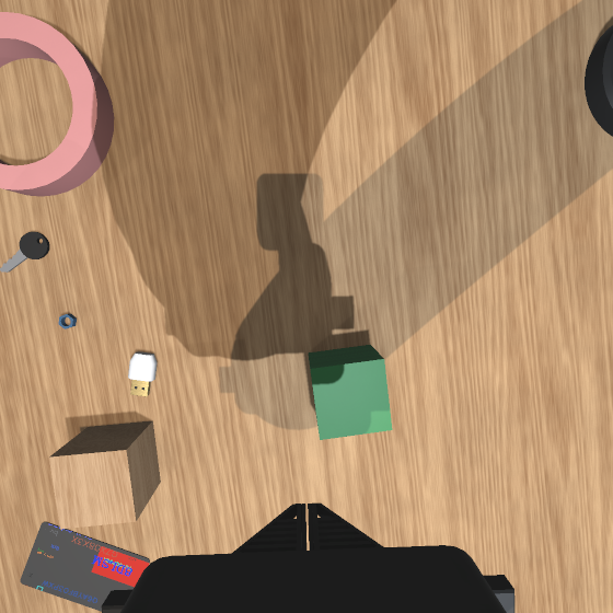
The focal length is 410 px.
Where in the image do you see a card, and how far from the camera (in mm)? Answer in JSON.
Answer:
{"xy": [80, 566], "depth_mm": 309}

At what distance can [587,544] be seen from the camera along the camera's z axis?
0.32 meters

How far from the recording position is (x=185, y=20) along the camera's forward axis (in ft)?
0.90

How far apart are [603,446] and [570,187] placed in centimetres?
19.8

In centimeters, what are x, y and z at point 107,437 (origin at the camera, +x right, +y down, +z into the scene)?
(-13.5, 8.9, 27.6)

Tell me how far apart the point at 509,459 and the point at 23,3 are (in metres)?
0.47

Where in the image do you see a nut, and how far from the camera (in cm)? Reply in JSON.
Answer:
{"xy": [64, 322], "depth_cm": 28.9}

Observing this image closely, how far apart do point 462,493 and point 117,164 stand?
0.35 meters

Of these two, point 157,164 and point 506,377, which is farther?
point 506,377

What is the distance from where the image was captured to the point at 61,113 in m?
0.28

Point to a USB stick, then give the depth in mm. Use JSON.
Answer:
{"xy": [141, 372], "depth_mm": 287}

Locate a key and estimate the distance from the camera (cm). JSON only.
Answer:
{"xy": [27, 250], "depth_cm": 28.2}

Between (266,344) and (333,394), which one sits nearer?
(333,394)

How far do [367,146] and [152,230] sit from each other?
0.16 metres

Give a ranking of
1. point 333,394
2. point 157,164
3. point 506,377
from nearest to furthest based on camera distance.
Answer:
point 333,394 < point 157,164 < point 506,377

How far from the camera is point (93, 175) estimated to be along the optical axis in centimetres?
28.2

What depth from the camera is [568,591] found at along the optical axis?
324mm

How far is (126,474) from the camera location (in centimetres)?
25.4

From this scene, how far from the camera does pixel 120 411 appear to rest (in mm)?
299

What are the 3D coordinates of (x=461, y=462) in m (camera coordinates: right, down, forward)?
(0.119, 0.119, 0.311)

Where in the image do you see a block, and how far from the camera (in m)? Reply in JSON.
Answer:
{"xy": [349, 392], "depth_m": 0.255}

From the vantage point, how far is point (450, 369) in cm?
30.3
